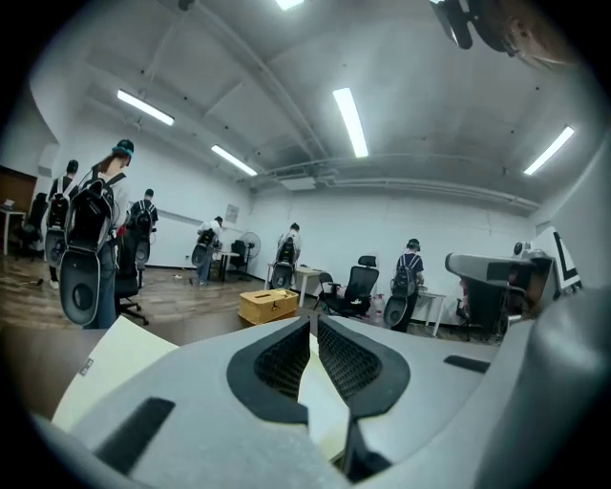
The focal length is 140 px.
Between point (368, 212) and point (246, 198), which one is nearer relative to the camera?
point (368, 212)

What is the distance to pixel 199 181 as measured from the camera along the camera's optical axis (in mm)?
3221

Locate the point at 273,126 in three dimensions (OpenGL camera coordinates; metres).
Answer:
(-0.776, 2.465, -2.440)

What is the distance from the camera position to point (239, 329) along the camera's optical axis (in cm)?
45.4

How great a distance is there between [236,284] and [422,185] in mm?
4767

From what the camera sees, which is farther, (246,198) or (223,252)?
(246,198)

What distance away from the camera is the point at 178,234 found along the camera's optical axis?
119.02 inches

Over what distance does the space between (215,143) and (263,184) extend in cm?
230.5

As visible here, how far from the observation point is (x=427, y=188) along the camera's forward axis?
2341mm

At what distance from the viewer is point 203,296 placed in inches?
85.99

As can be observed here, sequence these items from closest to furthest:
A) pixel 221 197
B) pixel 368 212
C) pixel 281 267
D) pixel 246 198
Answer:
pixel 281 267
pixel 368 212
pixel 221 197
pixel 246 198

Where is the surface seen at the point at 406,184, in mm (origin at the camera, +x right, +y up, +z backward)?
(1917, 1229, -2485)

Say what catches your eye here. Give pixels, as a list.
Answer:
- lid [104, 368]

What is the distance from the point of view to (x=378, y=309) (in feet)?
7.67

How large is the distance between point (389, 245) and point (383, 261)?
0.37 metres

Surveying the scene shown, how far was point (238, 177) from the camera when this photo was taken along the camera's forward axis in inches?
159.46

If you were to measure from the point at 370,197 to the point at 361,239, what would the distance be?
106.3 centimetres

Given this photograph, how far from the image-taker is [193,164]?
2.94 m
